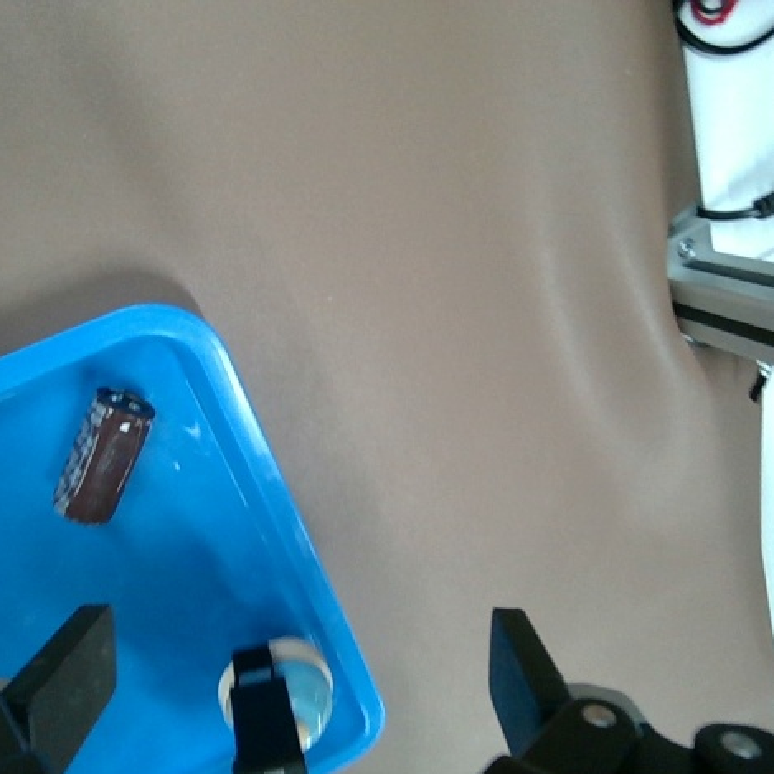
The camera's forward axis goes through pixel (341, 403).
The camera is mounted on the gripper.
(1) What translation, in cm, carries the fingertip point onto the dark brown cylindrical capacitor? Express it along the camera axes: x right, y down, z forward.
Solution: [-9.3, -5.0, 12.6]
